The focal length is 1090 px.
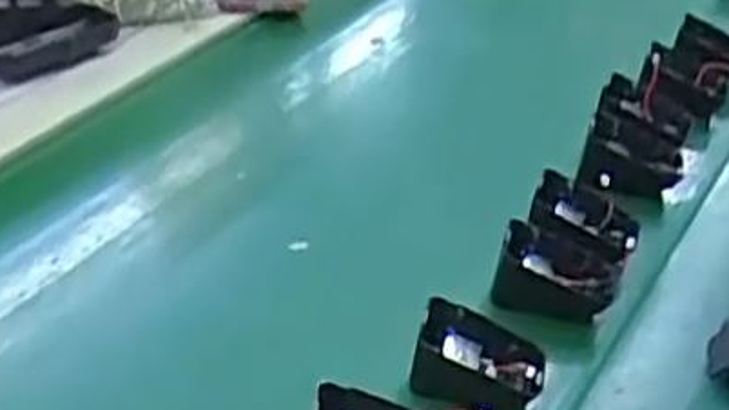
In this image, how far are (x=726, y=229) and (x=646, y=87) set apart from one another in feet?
0.41

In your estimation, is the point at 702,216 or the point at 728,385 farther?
the point at 702,216

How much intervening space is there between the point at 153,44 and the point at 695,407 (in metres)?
0.56

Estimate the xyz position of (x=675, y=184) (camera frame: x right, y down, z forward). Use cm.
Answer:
(21.0, -1.3, 75.8)

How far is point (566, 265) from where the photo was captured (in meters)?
0.66

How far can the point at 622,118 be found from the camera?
0.78m

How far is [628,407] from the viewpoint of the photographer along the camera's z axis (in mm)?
568

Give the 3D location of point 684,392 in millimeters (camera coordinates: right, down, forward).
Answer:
(172, 101, 592)

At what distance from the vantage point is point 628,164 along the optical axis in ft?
2.44

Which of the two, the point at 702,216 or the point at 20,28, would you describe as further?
the point at 20,28

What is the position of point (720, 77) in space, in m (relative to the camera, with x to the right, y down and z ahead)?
(0.282, -0.100, 0.897)

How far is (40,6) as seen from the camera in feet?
3.00

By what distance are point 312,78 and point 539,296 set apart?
2.581ft

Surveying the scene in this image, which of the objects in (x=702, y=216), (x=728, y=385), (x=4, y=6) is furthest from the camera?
(x=4, y=6)

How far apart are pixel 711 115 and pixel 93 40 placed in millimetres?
483

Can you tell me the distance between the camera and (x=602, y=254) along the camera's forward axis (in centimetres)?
66.6

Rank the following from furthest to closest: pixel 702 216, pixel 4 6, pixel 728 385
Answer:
pixel 4 6
pixel 702 216
pixel 728 385

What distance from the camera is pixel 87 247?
655mm

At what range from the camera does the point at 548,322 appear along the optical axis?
0.63m

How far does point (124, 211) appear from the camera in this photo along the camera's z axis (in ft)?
2.28

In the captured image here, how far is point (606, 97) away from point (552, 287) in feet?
0.67
